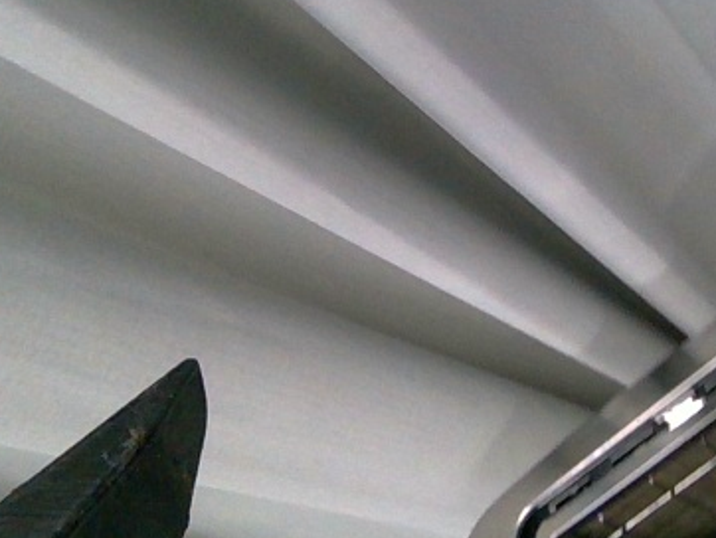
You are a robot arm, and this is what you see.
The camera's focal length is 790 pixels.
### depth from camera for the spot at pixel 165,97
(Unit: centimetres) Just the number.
24.3

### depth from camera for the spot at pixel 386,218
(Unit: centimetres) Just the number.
29.3

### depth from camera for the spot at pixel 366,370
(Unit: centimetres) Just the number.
33.8

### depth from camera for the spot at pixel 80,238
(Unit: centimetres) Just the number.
27.8

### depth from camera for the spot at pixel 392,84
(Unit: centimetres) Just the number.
26.9

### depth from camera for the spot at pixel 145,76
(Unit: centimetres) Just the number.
23.9

